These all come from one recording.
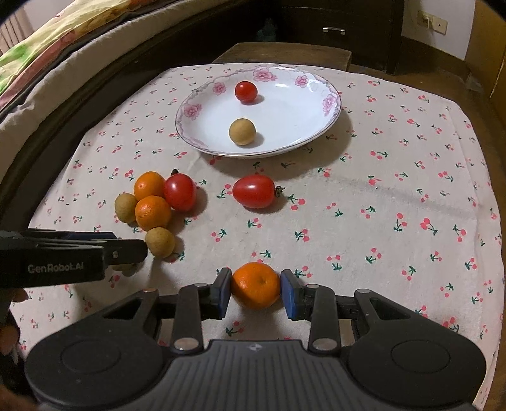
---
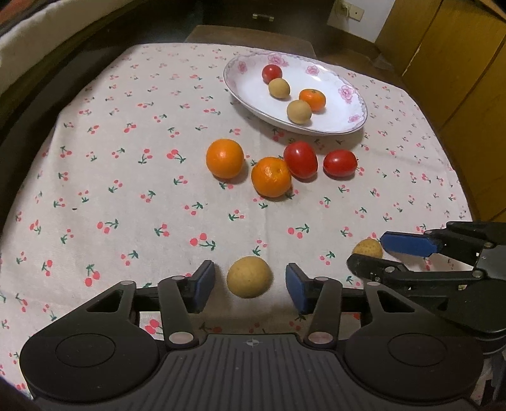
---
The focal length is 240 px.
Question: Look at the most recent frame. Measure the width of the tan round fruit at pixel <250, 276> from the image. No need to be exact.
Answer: Approximately 3 cm.

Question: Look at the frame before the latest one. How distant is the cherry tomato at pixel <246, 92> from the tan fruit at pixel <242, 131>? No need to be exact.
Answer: Roughly 8 cm in a straight line.

